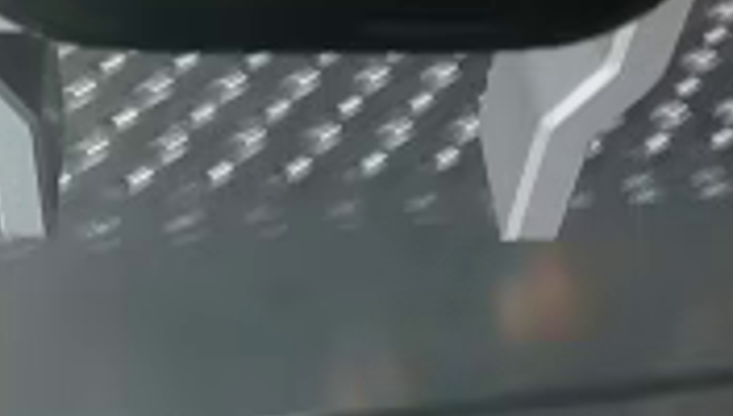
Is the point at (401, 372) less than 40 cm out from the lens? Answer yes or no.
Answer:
Yes.
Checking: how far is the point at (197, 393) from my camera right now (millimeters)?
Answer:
259 mm.
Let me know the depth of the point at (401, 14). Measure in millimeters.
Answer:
92 mm.
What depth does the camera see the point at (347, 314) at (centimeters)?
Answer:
28.3 cm.
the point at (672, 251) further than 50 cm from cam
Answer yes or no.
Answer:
No.
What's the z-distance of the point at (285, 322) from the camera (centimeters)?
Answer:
27.8 cm.
